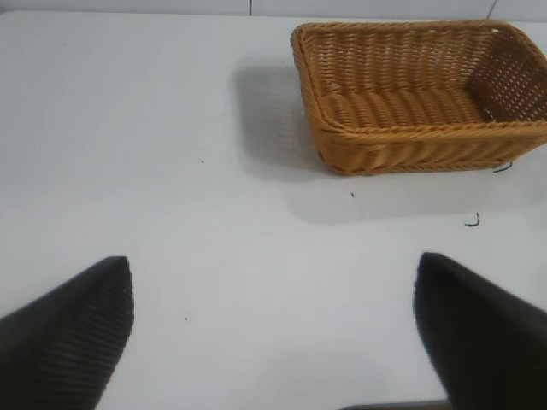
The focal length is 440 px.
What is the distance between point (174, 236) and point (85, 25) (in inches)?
15.19

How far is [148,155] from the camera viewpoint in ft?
1.567

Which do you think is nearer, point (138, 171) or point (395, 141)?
point (395, 141)

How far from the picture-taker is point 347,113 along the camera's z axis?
52.3 centimetres

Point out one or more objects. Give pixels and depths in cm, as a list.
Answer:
- basket (419, 95): 55.3 cm

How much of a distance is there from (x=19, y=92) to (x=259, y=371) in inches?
16.87

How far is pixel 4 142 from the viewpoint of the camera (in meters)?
0.474

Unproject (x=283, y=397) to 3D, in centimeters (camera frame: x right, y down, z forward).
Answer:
(0.3, 15.5, 33.8)

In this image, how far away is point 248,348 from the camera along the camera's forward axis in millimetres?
358

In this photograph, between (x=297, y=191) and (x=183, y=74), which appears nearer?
(x=297, y=191)

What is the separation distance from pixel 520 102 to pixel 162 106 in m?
0.410

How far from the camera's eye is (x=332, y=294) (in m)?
0.392

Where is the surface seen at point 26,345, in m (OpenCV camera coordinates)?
(-0.043, 0.026, 0.076)

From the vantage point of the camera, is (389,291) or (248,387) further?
(389,291)

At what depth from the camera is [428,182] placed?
477 mm

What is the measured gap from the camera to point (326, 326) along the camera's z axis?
373mm

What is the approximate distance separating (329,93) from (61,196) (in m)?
0.322

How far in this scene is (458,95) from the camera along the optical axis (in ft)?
1.835
